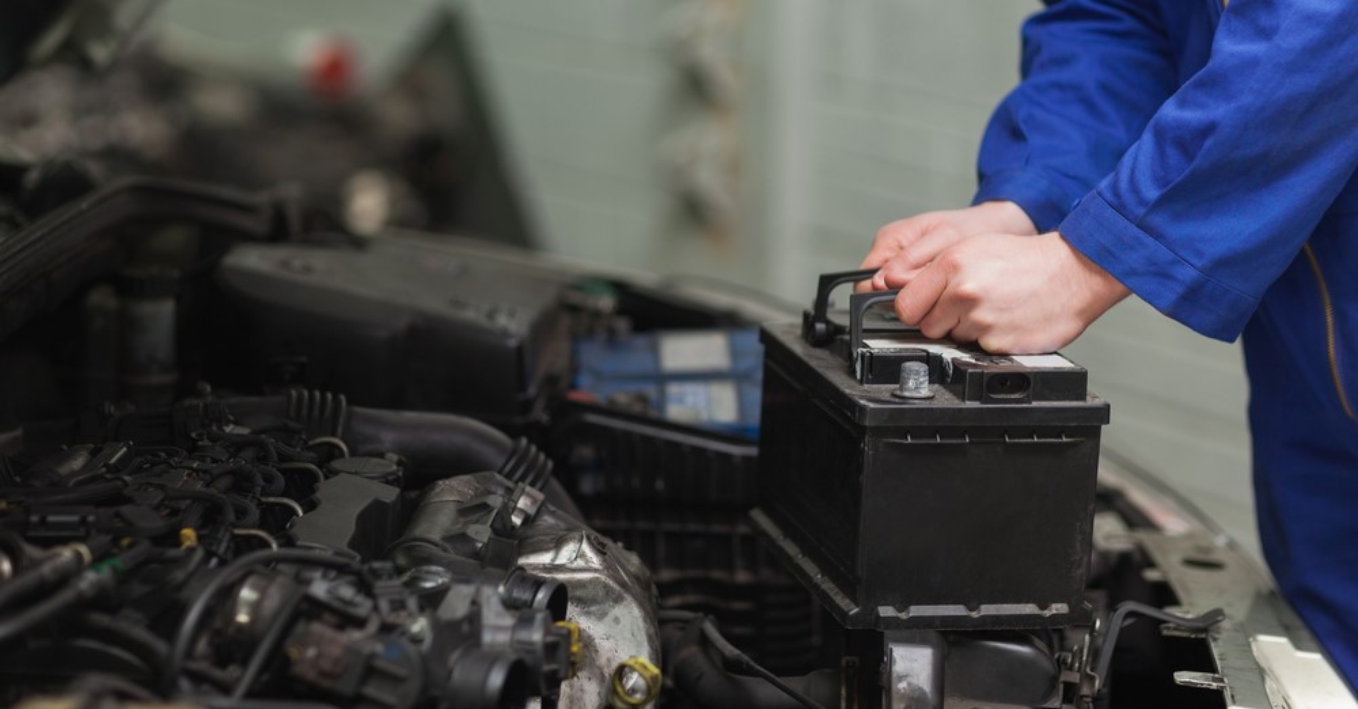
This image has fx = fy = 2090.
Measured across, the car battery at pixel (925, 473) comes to 0.2 m.
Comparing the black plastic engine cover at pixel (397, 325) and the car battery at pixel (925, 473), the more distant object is the black plastic engine cover.
